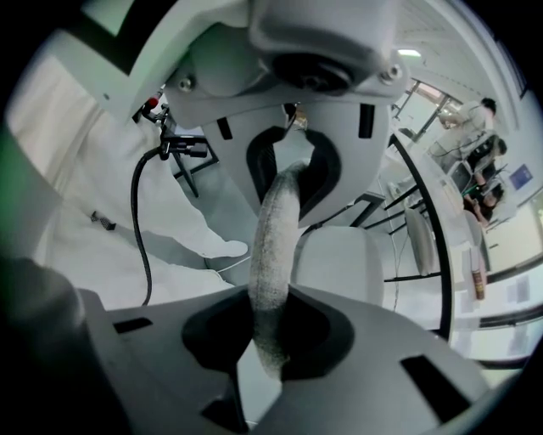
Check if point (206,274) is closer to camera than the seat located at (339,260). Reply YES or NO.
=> NO
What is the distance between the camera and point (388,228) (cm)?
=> It's about 108.1 cm away.
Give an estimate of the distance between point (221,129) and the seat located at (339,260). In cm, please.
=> I'd say 51.5 cm.
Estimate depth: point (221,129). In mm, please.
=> Roughly 67 mm.
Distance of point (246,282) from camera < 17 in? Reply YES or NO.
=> NO
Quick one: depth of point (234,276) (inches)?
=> About 30.6 in from the camera.
